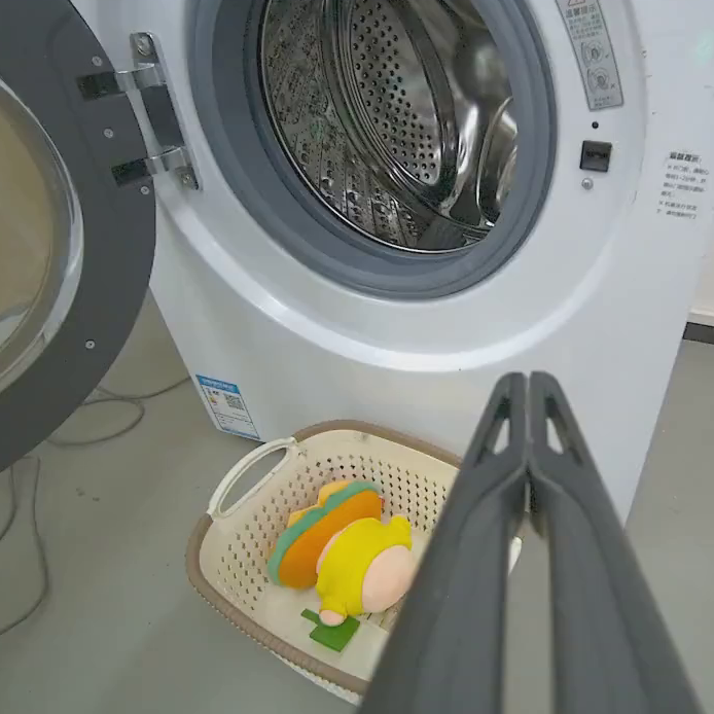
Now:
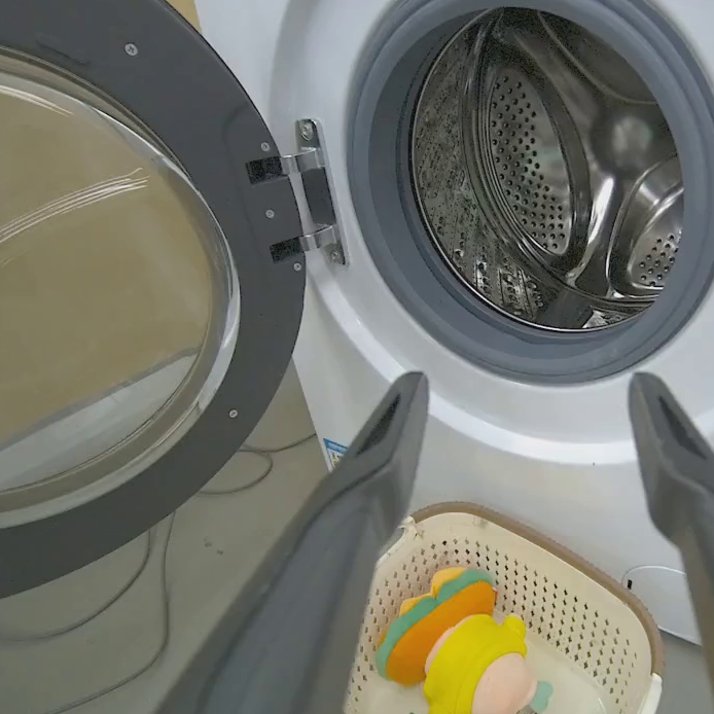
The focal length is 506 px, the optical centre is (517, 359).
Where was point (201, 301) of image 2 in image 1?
[40, 226]
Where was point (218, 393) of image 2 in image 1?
[66, 322]
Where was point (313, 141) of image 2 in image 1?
[150, 56]
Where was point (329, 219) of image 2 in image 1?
[176, 141]
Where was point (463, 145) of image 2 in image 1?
[324, 69]
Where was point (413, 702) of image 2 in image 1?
[307, 601]
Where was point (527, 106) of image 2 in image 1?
[388, 29]
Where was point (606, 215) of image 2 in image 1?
[473, 145]
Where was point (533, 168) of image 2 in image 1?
[399, 95]
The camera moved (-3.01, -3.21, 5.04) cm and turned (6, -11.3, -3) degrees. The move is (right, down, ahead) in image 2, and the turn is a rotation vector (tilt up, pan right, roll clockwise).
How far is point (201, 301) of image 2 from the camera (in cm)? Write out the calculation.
In image 1: (40, 226)
Lens distortion: too large to triangulate
Depth ≈ 43.5 cm
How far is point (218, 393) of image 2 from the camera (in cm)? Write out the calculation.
In image 1: (66, 322)
Lens distortion: too large to triangulate
Depth ≈ 46.4 cm
